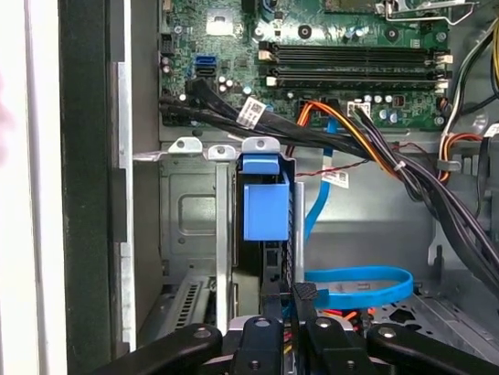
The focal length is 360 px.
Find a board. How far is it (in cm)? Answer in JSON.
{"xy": [205, 22], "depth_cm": 29.8}
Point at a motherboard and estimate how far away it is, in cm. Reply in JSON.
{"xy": [276, 18], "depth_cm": 30.2}
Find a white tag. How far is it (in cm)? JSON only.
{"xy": [253, 109], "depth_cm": 23.3}
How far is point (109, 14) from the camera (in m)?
0.147
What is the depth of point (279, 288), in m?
0.171
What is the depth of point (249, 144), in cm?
16.4
